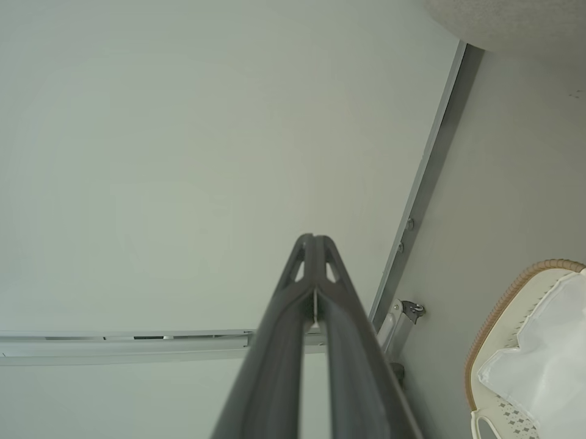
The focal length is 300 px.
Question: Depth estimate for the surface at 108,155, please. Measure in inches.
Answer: 26.6

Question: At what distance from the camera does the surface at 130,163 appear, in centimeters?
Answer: 68.9

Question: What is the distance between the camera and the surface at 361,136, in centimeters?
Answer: 70.8

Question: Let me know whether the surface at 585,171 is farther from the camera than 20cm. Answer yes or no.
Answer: yes

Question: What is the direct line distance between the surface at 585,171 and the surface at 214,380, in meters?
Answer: 0.927

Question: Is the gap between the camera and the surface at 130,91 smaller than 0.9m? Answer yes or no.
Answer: yes

